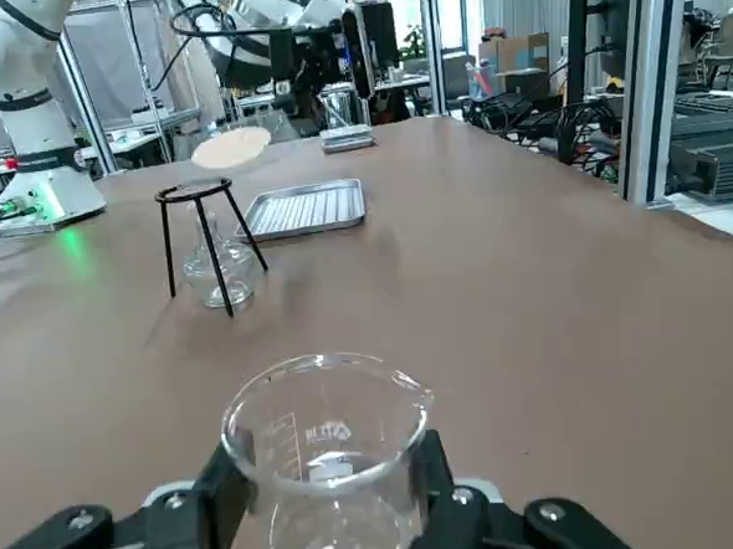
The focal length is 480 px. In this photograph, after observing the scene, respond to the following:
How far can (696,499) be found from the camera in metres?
0.24

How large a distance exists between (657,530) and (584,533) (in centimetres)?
17.8

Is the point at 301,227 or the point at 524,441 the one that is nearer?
the point at 524,441

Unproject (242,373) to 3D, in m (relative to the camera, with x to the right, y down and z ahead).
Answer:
(-0.102, 0.082, 0.397)

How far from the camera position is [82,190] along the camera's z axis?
102.3 centimetres

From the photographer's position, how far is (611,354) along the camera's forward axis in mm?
349

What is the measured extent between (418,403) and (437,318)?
270mm

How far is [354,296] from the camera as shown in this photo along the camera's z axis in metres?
0.50

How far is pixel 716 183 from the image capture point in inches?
23.31

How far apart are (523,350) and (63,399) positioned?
379 mm

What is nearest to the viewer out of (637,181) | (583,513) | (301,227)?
(583,513)

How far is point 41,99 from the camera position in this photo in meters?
0.94

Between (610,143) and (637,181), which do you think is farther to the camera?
(610,143)

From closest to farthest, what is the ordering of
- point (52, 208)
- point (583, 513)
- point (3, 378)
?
point (583, 513) → point (3, 378) → point (52, 208)

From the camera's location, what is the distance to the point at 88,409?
0.38 m

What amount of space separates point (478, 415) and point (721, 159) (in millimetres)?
509

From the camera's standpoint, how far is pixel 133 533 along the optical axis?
99 mm

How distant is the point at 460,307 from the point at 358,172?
65.6 cm

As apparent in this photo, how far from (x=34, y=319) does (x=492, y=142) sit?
3.123 ft

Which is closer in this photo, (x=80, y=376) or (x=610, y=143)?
(x=80, y=376)

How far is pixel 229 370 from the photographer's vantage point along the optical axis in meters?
0.40

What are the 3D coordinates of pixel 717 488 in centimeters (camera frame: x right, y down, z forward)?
(17.6, 10.7, 24.0)

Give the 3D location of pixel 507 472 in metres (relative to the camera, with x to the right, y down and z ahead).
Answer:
(0.079, 0.111, 0.268)
